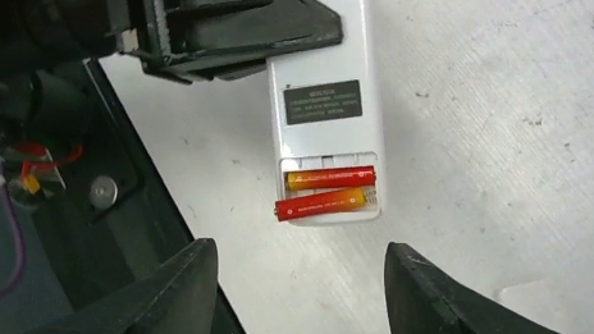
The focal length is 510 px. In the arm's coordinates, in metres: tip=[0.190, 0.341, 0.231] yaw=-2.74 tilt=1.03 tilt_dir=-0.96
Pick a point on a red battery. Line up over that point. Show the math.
Red battery: at (338, 201)
Spot straight below the gripper: (405, 253)
Error right in the picture ≈ -0.010 m
Error up in the picture ≈ 0.024 m
Picture right, in the arm's axes = (cos(yaw), sin(yaw)) = (cos(-2.74), sin(-2.74)) = (-0.920, -0.391)
Picture up, in the arm's axes = (-sin(yaw), cos(yaw)) = (0.391, -0.920)
Move = error right × picture right + error up × picture up = -0.010 × (-0.920, -0.391) + 0.024 × (0.391, -0.920) = (0.019, -0.018) m
Goal = tip + move = (0.190, 0.341) + (0.019, -0.018) = (0.209, 0.323) m
Length of the move = √(0.019² + (-0.018)²) = 0.026 m
Lined up before the move (within 0.02 m)? 0.026 ≥ 0.02, so no
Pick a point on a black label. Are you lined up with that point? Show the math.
Black label: at (332, 101)
Spot straight below the gripper: (405, 253)
Error right in the picture ≈ -0.012 m
Error up in the picture ≈ 0.070 m
Picture right, in the arm's axes = (cos(yaw), sin(yaw)) = (cos(-2.74), sin(-2.74)) = (-0.920, -0.391)
Picture up, in the arm's axes = (-sin(yaw), cos(yaw)) = (0.391, -0.920)
Move = error right × picture right + error up × picture up = -0.012 × (-0.920, -0.391) + 0.070 × (0.391, -0.920) = (0.038, -0.060) m
Goal = tip + move = (0.190, 0.341) + (0.038, -0.060) = (0.228, 0.281) m
Length of the move = √(0.038² + (-0.060)²) = 0.071 m
Lined up (within 0.02 m)? 0.071 ≥ 0.02, so no
